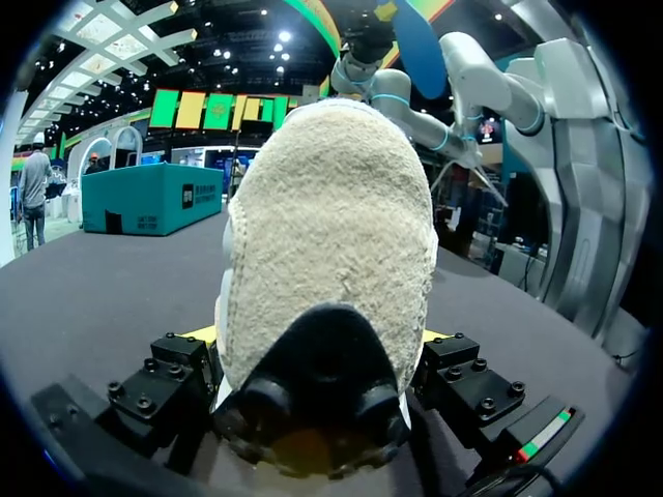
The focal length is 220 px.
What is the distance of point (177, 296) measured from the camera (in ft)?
0.54

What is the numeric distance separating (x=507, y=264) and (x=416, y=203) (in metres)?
1.23

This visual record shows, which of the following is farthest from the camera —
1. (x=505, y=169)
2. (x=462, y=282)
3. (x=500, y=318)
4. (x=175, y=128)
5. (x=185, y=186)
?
(x=175, y=128)

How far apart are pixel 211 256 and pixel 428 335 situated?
0.917 ft

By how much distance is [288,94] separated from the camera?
446.3 cm

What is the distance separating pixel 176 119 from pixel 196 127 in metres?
0.72

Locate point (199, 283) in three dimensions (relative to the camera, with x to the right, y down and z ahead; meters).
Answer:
(-0.129, 0.036, 0.197)

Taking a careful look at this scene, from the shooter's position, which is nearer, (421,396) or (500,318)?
(421,396)

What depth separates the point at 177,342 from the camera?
63 millimetres

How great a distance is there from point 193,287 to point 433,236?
20.9 centimetres

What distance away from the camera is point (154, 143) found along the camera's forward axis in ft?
13.22

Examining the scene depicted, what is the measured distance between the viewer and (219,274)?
0.22m

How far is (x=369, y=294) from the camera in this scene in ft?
0.18

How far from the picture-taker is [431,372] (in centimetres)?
6.3

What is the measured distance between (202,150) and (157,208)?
17.820ft

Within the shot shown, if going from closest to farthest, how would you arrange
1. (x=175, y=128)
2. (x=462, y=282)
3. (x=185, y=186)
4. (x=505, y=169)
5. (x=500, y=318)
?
(x=500, y=318)
(x=462, y=282)
(x=185, y=186)
(x=505, y=169)
(x=175, y=128)

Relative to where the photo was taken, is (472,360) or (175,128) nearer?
(472,360)

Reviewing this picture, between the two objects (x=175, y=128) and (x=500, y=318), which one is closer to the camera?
(x=500, y=318)

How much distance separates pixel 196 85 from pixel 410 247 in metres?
6.63

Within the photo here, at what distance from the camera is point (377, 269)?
0.06 meters

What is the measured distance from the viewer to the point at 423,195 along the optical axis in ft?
0.21

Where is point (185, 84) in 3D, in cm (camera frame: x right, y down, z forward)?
(-369.4, -435.8, 369.4)

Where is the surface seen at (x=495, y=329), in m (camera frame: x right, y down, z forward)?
(0.164, 0.079, 0.152)
